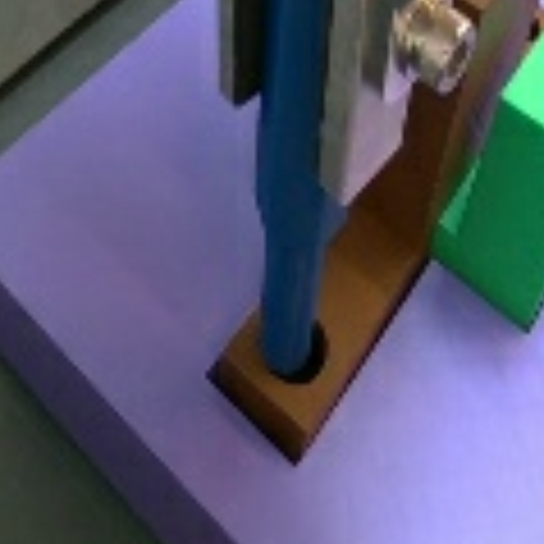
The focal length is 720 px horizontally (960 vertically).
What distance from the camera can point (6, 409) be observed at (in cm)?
26.2

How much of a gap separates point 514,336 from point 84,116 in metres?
0.158

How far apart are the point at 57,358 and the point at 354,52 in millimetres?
140

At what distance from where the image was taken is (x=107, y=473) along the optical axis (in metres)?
0.245

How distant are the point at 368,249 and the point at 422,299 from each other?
0.022 metres

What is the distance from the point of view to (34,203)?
0.237m

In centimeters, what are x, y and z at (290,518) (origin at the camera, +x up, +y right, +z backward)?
(-4.9, 0.5, -19.2)

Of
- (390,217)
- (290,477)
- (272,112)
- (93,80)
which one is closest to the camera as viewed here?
(272,112)

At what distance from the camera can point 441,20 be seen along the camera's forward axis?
0.107 m

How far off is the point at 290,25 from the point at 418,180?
3.69 inches

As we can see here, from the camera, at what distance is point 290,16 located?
0.123 meters

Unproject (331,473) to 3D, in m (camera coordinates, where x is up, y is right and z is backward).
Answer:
(-0.042, 0.016, -0.199)

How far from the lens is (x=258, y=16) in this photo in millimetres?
134

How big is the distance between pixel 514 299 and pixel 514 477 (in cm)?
4.3

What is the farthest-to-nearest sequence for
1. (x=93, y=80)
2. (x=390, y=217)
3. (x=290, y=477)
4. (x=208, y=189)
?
(x=93, y=80) → (x=208, y=189) → (x=390, y=217) → (x=290, y=477)

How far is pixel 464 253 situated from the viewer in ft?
0.751

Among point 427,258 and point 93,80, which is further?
point 93,80

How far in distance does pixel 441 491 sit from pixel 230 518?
5.8 cm

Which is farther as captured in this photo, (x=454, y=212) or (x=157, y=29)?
(x=157, y=29)

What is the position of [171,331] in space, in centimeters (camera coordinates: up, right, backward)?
(-1.3, -3.1, -21.8)

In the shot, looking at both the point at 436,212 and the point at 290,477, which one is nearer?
the point at 290,477

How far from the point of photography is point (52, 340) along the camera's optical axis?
21.4 cm

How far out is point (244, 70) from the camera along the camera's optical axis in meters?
0.138
